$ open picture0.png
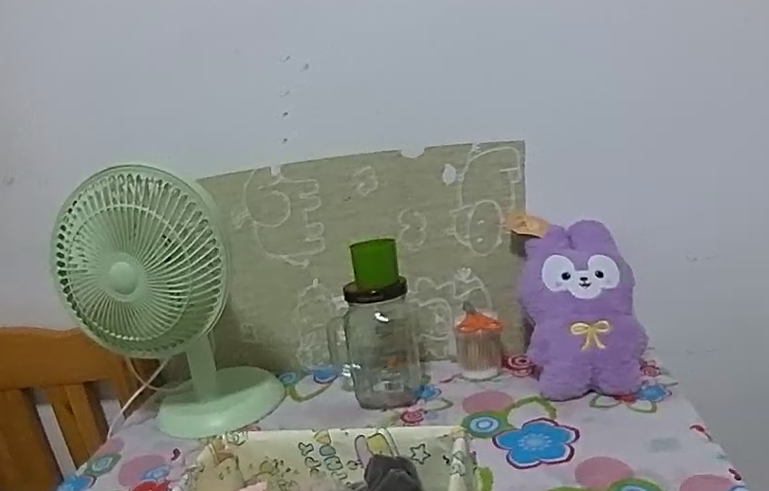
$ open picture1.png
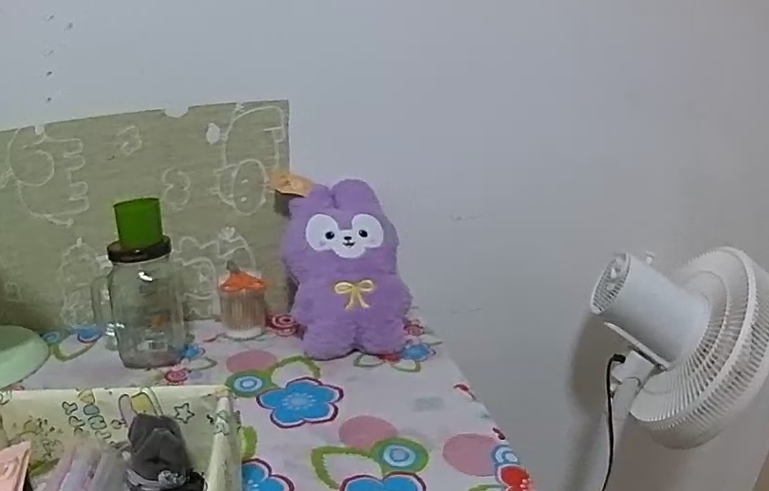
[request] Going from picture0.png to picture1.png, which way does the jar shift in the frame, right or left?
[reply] left
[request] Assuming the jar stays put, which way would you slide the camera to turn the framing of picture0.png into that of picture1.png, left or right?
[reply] right
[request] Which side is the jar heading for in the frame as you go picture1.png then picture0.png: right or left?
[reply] right
